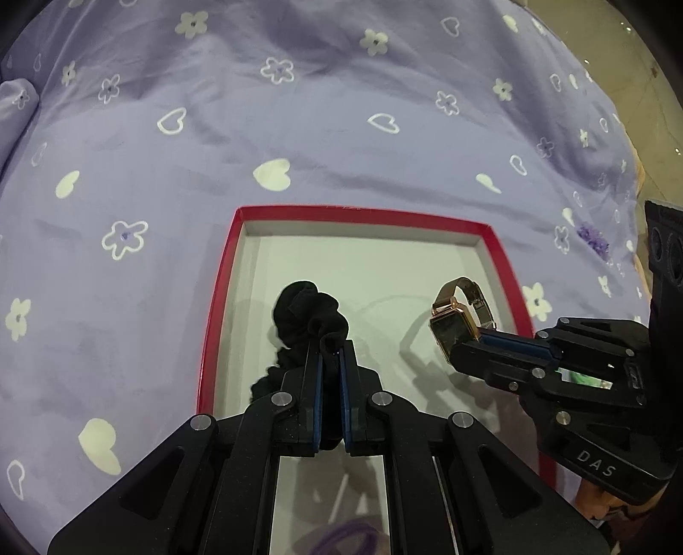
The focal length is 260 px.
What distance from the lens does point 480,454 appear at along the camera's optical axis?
0.054 meters

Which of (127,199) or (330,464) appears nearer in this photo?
(330,464)

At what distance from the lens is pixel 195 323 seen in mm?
151

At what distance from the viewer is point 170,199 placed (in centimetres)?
18.9

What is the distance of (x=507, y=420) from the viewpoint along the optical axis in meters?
0.138

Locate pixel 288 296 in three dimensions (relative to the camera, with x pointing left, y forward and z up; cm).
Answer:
(2.1, 13.4, -0.8)

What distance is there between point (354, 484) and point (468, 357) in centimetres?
9.5

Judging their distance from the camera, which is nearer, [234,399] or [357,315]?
[234,399]

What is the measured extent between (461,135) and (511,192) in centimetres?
10.5

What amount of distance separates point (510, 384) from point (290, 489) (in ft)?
0.410

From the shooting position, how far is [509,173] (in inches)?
11.60

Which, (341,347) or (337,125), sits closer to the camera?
(341,347)

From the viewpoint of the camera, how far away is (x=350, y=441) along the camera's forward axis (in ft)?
0.223

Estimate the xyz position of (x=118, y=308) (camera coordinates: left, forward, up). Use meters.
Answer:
(0.146, 0.138, -0.019)

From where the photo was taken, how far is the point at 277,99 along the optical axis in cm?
24.4

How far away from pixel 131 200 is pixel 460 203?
0.317m

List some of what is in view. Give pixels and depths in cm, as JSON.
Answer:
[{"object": "red tray", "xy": [363, 213], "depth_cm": 19.5}, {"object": "black scrunchie", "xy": [305, 314], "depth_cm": 12.5}]

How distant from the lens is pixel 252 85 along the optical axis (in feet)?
0.772
